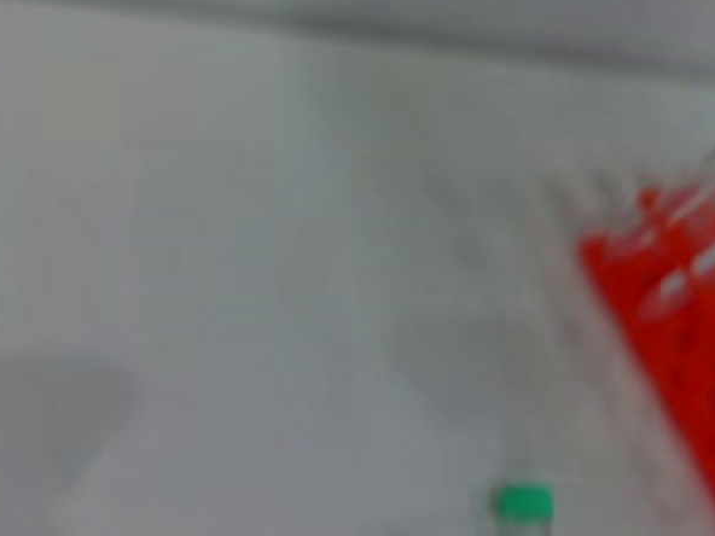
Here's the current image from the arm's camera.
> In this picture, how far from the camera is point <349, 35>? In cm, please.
45.9
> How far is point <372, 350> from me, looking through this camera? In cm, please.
31.5
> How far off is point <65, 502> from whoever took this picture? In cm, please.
24.4
